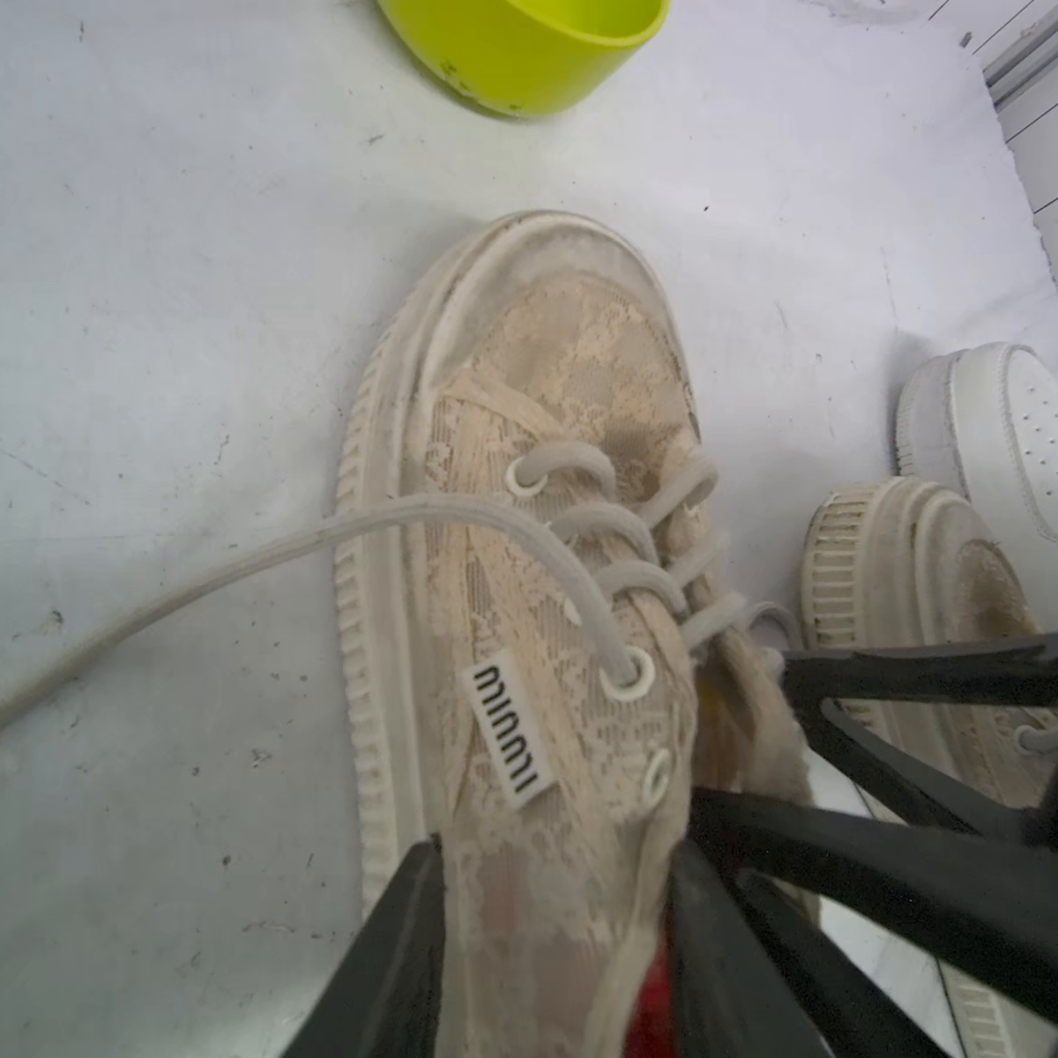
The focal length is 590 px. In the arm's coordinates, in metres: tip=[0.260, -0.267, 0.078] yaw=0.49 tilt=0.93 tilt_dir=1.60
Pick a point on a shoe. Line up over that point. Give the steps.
Shoe: pixel (526, 714)
Going straight down, the gripper lands at: (536, 866)
Error right in the picture ~ 0.001 m
Error up in the picture ~ 0.022 m
Picture right, in the arm's axes = (cos(yaw), sin(yaw)) = (cos(0.49), sin(0.49)) = (0.882, 0.471)
Picture up, in the arm's axes = (-sin(yaw), cos(yaw)) = (-0.471, 0.882)
Move = error right * picture right + error up * picture up = 0.001 * (0.882, 0.471) + 0.022 * (-0.471, 0.882) = (-0.009, 0.020) m
New position = tip + move = (0.260, -0.267) + (-0.009, 0.020) = (0.251, -0.247) m
Distance to move = sqrt((-0.009)**2 + 0.020**2) = 0.022 m
Lined up to begin with (within 0.02 m)? 0.022 >= 0.02, so no
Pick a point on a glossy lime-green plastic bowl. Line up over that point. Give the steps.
Glossy lime-green plastic bowl: pixel (521, 56)
Going straight down, the gripper lands at: (536, 866)
Error right in the picture ~ 0.010 m (measured in the arm's xy plane; from this camera angle, the point appears left of the landing spot)
Error up in the picture ~ 0.208 m
Picture right, in the arm's axes = (cos(yaw), sin(yaw)) = (cos(0.49), sin(0.49)) = (0.882, 0.471)
Picture up, in the arm's axes = (-sin(yaw), cos(yaw)) = (-0.471, 0.882)
Move = error right * picture right + error up * picture up = 0.010 * (0.882, 0.471) + 0.208 * (-0.471, 0.882) = (-0.089, 0.188) m
New position = tip + move = (0.260, -0.267) + (-0.089, 0.188) = (0.171, -0.079) m
Distance to move = sqrt((-0.089)**2 + 0.188**2) = 0.208 m
Lined up to begin with (within 0.02 m)? 0.208 >= 0.02, so no
